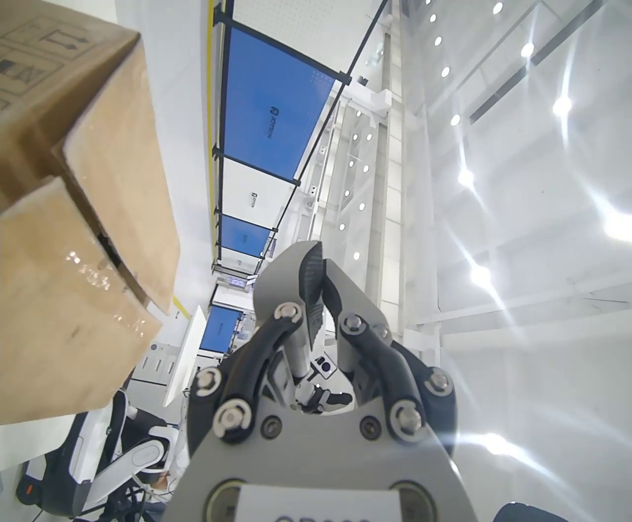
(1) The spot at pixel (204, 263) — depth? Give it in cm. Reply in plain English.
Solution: The distance between the lens and the spot at pixel (204, 263) is 453.6 centimeters.
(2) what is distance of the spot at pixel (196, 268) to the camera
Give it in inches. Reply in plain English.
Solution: The camera is separated from the spot at pixel (196, 268) by 158.4 inches.
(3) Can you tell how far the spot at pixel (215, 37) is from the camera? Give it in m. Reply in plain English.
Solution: In this image, the depth of the spot at pixel (215, 37) is roughly 1.791 meters.
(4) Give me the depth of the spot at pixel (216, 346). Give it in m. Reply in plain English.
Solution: The spot at pixel (216, 346) sits 7.215 meters from the camera.
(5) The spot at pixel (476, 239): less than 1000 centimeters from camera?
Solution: Yep
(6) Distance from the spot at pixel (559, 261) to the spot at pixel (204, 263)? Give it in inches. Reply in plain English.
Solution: Measured point to point, the spot at pixel (204, 263) and the spot at pixel (559, 261) are 319.4 inches apart.
